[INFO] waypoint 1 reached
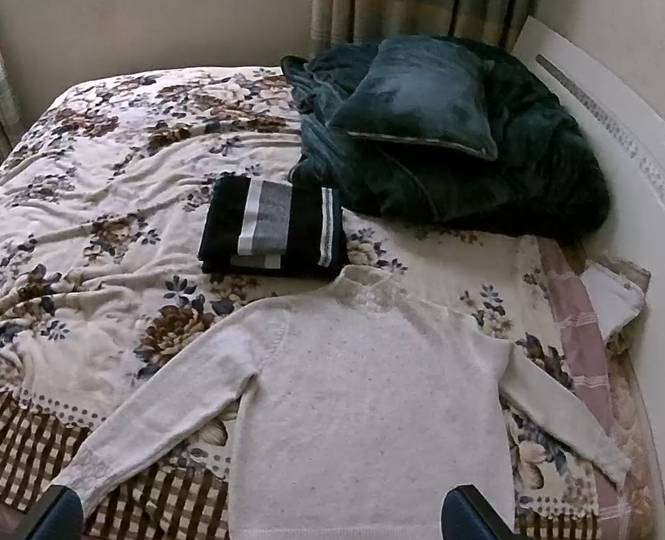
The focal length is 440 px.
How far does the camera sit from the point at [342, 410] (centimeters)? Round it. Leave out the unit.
69
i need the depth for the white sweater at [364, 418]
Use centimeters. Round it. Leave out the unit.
69
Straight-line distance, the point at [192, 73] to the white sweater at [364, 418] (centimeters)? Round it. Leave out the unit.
150
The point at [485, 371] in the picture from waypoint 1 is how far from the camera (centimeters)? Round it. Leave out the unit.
77
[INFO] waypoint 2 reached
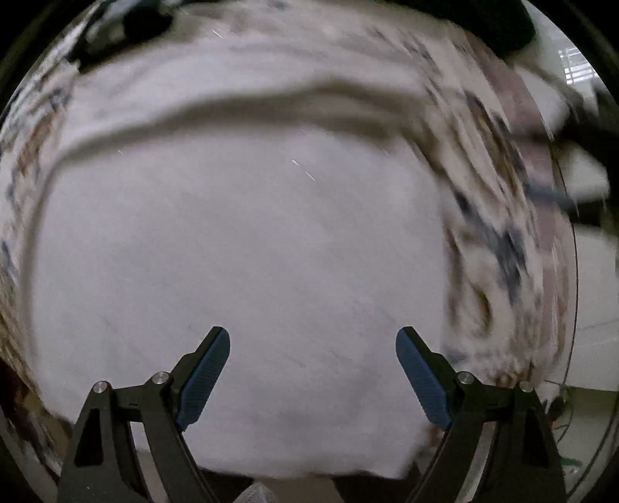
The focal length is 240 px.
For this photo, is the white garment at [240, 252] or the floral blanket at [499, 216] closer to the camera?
white garment
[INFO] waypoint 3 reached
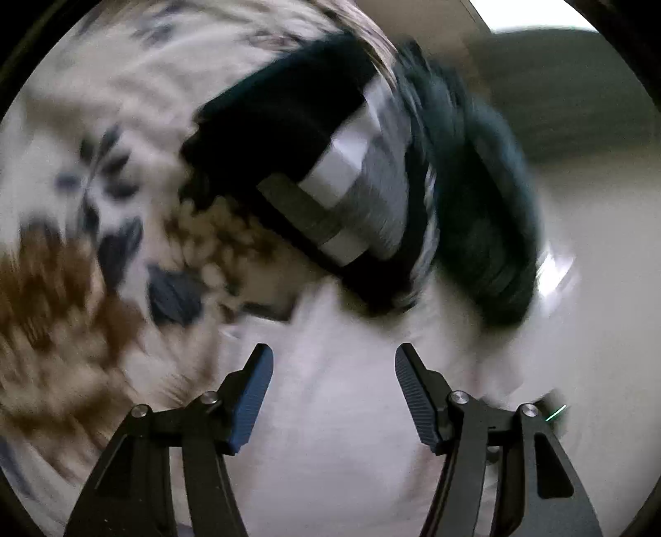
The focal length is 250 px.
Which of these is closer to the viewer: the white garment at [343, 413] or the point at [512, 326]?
white garment at [343, 413]
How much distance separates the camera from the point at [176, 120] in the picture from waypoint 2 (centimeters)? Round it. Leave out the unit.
18
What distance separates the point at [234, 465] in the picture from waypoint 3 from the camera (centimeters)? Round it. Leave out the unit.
14
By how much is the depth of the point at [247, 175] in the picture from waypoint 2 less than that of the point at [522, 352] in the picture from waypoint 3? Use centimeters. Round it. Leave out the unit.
53
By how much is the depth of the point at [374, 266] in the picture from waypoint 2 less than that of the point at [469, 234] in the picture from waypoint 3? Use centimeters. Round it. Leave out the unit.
21
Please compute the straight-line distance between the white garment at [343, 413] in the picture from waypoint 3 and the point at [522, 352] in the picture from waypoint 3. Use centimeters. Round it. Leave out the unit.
83
